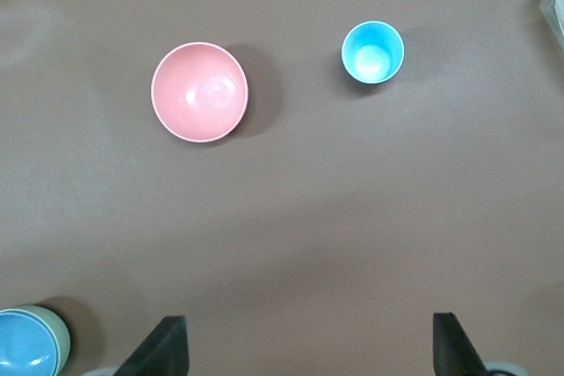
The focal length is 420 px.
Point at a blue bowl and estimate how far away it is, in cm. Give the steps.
Location: (372, 47)
Edges: (351, 30), (395, 74)
Size in the image = sqrt((395 - 351)^2 + (74 - 30)^2) = 62 px
Real size ≈ 8.2 cm
Distance from the camera = focal length * real size / size in the image = 420 * 8.2 / 62 = 55.5 cm
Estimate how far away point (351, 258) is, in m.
0.62
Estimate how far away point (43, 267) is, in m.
0.66
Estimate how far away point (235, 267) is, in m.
0.63
